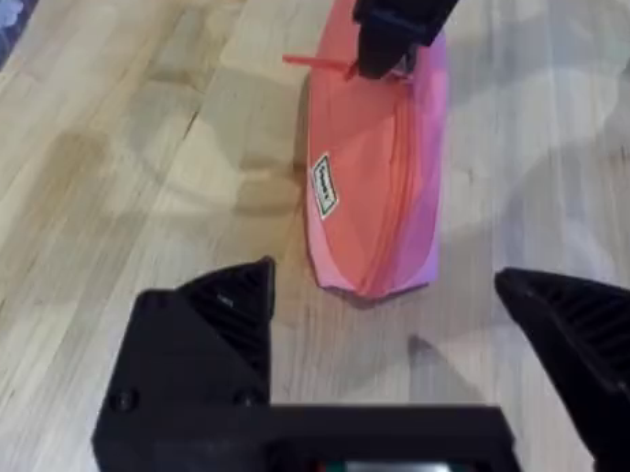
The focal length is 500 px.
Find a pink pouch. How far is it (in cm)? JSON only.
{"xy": [378, 119], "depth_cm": 27.4}
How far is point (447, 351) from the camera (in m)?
0.300
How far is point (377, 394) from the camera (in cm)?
28.2
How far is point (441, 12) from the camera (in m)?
0.202
